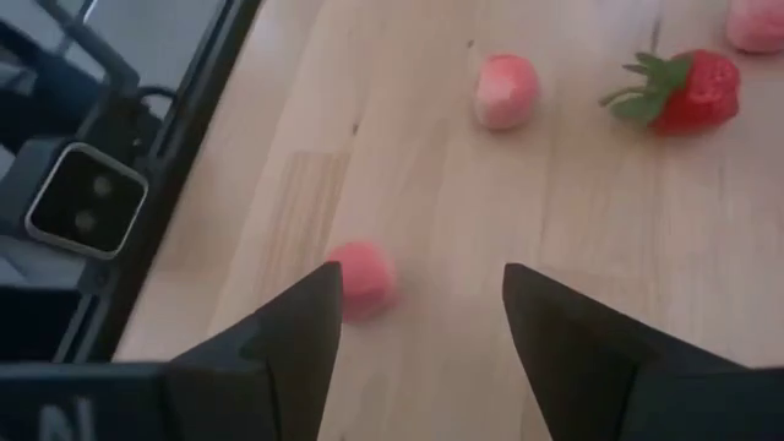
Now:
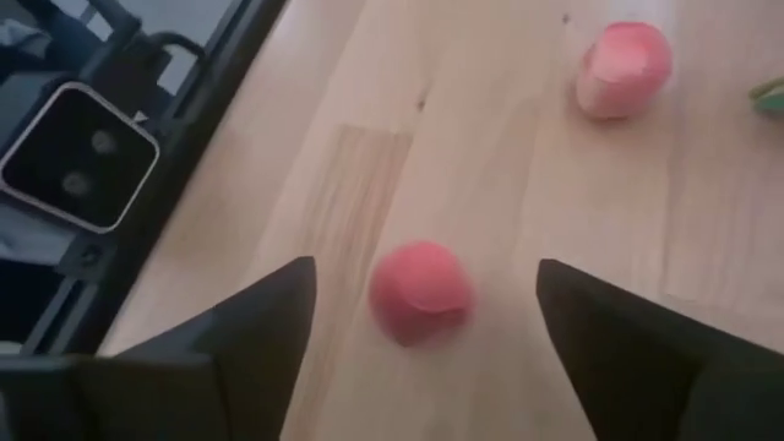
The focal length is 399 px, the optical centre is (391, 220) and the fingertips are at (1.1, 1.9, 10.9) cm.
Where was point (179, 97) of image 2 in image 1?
[160, 138]
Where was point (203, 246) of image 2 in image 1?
[191, 260]
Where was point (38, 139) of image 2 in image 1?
[53, 190]
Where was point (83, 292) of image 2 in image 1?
[99, 304]
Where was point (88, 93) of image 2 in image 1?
[87, 152]
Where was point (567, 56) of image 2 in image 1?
[470, 78]
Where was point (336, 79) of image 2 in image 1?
[288, 111]
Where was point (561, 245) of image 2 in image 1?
[467, 235]
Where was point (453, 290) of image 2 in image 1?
[379, 278]
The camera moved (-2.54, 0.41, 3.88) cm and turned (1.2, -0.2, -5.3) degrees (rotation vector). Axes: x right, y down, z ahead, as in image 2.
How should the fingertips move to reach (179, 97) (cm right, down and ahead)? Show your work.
In image 1: (160, 138)
Lens distortion: small
Corrected for the turn = (160, 138) rotated by (-1.2, 0.2, 5.3) degrees = (171, 126)
Disparity in y = 126 - 97 = 29 px
Pixels from centre = 126 - 220 = -94 px
Depth = (focal length * move down - pixels from centre * move ahead) / disparity = (399 * 0.41 - (-94) * 3.88) / 29 = (163.59 - (-364.72)) / 29 = 528.31 / 29 = 18.2 cm
Right of the camera ~ -9.8 cm
Down from the camera ~ -5.7 cm
From the fingertips = (right, down, depth) - fingertips = (-9.8, -5.7, 18.2) - (1.1, 1.9, 10.9) = (-10.9, -7.6, 7.3) cm
Between the fingers? no
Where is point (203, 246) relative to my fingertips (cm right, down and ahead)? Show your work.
In image 1: (191, 260)
Lens distortion: small
Corrected for the turn = (191, 260) rotated by (-1.2, 0.2, 5.3) degrees = (189, 250)
Disparity in x = 189 - 203 = -14 px
Pixels from centre = 189 - 391 = -202 px
Depth = (focal length * move right - pixels from centre * move ahead) / disparity = (399 * (-2.54) - (-202) * 3.88) / (-14) = (-1013.46 - (-783.76)) / (-14) = -229.7 / (-14) = 16.4 cm
Right of the camera = (x - centre x) * depth / focal length = (203 - 391) * 16.4 / 399 = -7.7 cm
Down from the camera = (y - centre y) * depth / focal length = (246 - 220) * 16.4 / 399 = 1.1 cm
From the fingertips = (right, down, depth) - fingertips = (-7.7, 1.1, 16.4) - (1.1, 1.9, 10.9) = (-8.8, -0.8, 5.5) cm
Between the fingers? no
